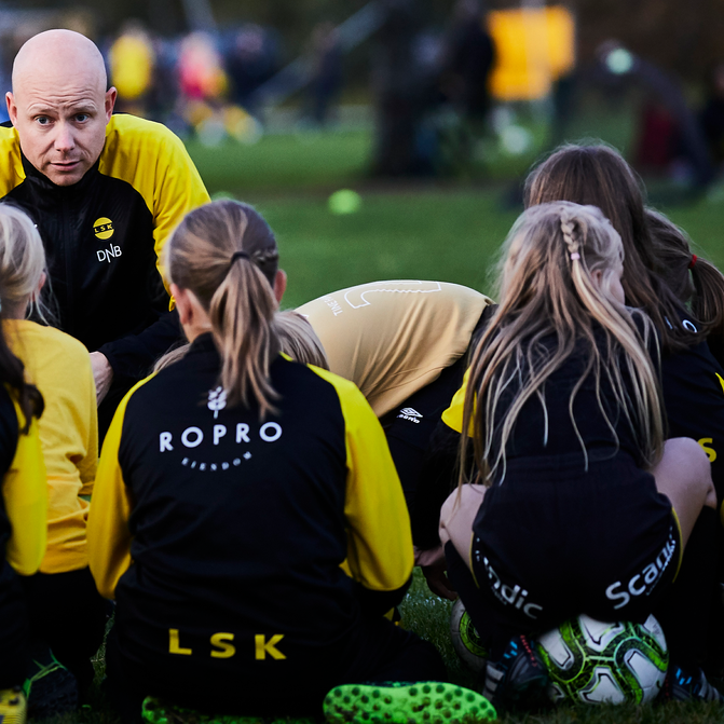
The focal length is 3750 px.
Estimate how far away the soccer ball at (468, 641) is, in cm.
935.2
